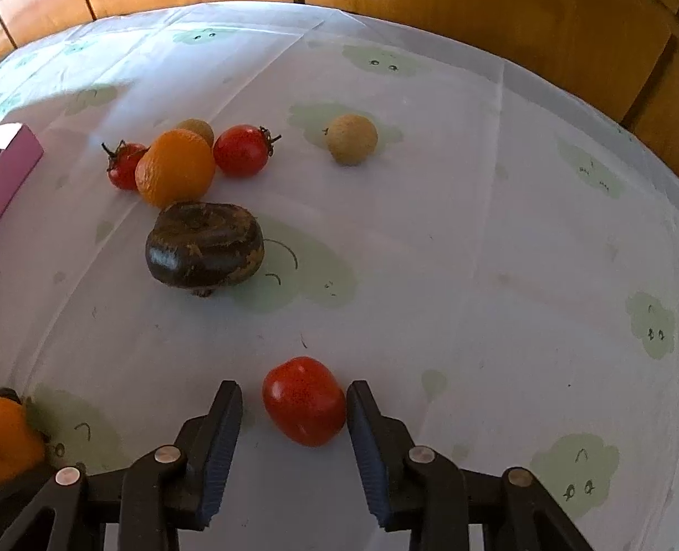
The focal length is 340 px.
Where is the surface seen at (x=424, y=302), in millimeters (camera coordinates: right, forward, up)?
(36, 142, -11)

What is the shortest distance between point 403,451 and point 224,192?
139 mm

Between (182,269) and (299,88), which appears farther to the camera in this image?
(299,88)

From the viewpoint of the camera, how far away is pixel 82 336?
0.119 meters

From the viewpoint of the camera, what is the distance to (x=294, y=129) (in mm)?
183

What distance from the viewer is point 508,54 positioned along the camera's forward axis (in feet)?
0.857

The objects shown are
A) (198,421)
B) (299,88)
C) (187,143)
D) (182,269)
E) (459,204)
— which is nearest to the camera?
(198,421)

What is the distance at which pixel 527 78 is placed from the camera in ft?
0.797

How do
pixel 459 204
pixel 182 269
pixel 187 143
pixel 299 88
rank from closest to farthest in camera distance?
pixel 182 269 < pixel 187 143 < pixel 459 204 < pixel 299 88

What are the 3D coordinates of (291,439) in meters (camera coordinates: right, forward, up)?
(-0.016, 0.113, -0.060)

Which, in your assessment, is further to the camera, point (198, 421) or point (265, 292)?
point (265, 292)

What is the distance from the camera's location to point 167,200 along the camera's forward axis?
13.5cm

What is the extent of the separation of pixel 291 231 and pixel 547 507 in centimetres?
14.2

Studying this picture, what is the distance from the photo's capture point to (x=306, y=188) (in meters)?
0.164

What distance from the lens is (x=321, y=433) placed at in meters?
0.103

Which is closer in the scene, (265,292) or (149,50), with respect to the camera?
(265,292)

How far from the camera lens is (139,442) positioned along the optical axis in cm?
10.4

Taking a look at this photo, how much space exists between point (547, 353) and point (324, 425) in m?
0.111

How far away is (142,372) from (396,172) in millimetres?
154

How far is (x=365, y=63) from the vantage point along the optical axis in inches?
8.74

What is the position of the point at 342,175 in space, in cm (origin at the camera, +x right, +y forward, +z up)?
(0.2, 17.0, 5.1)

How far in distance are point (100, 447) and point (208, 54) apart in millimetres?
282
